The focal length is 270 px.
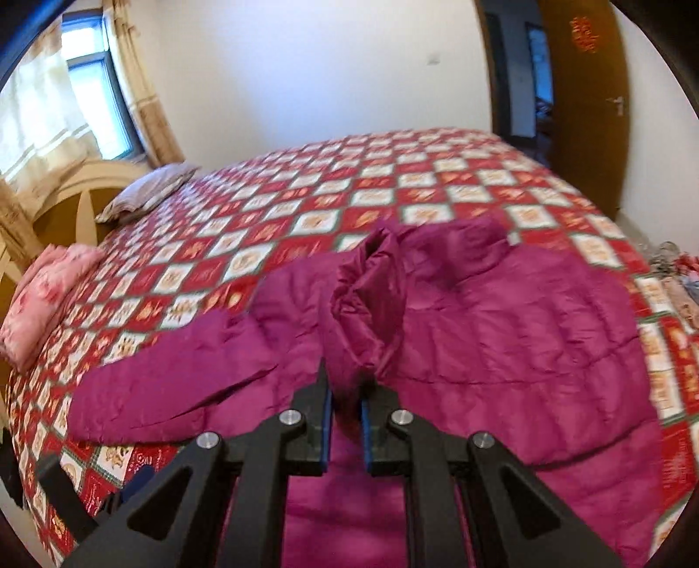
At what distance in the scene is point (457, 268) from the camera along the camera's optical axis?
266 mm

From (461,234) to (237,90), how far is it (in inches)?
86.34

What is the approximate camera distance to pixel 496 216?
38.2 cm

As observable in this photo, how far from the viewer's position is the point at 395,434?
72 millimetres

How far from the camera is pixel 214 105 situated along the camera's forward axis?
156.5cm

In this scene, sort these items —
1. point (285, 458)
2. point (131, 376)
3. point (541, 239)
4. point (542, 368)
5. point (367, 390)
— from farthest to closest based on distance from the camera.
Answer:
point (541, 239) → point (131, 376) → point (542, 368) → point (367, 390) → point (285, 458)

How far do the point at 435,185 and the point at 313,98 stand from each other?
1.705 metres

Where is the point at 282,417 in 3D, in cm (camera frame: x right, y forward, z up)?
(-1.9, 7.6, -3.7)

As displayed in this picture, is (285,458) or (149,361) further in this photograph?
(149,361)

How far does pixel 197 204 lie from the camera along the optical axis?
800 millimetres

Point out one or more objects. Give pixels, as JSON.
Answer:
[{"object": "open brown door", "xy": [586, 88]}]

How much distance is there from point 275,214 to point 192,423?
453mm

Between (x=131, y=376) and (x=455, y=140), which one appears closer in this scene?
(x=131, y=376)

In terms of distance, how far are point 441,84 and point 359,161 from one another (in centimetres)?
150.7

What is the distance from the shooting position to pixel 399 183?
1.778ft

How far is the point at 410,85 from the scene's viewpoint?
1.466 meters

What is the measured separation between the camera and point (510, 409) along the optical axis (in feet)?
0.521

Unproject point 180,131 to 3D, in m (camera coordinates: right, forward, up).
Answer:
(-1.374, 1.632, 1.406)
